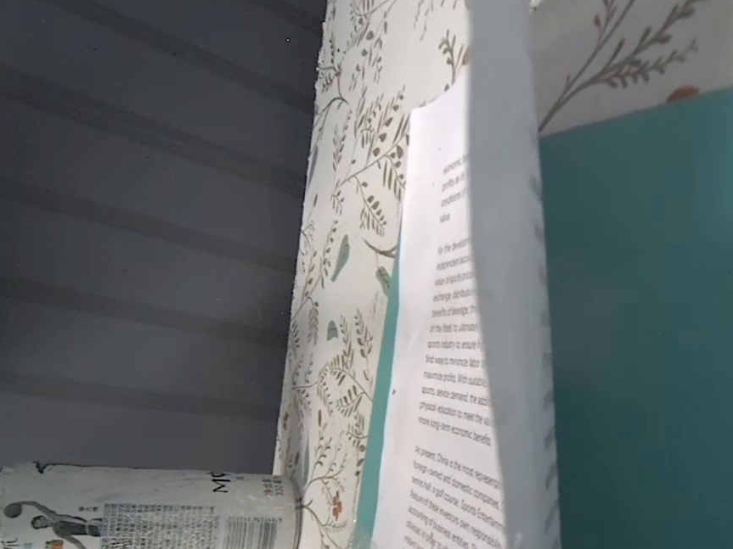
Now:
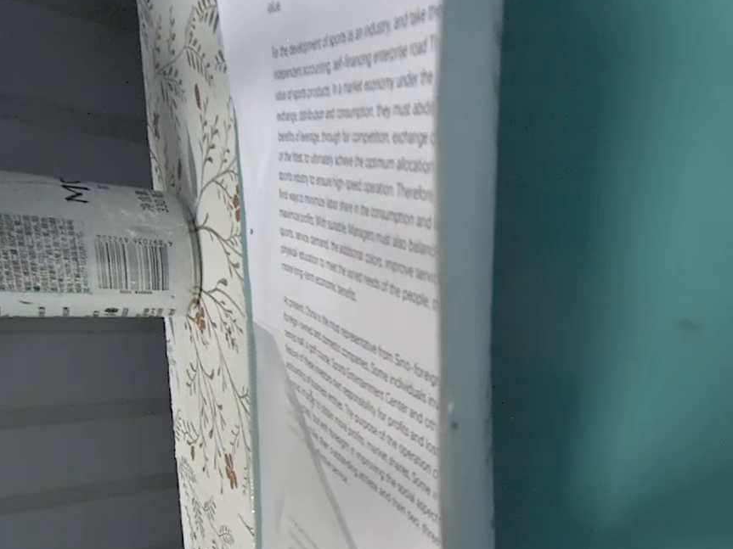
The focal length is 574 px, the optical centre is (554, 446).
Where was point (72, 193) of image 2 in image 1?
[218, 485]
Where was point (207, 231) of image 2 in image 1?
[309, 511]
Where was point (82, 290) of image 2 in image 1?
out of view
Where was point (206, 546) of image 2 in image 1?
out of view
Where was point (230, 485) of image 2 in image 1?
out of view
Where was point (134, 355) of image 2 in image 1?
out of view
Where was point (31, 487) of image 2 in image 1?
out of view
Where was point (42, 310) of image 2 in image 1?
out of view
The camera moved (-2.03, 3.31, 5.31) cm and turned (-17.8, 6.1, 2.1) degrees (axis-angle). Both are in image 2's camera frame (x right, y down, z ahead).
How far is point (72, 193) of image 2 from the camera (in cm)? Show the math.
In image 1: (218, 485)
Lens distortion: small, but non-square pixels can throw off triangulation
Estimated depth ≈ 24.9 cm
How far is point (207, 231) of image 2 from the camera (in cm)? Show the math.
In image 1: (309, 511)
Lens distortion: small, but non-square pixels can throw off triangulation
Estimated depth ≈ 26.5 cm
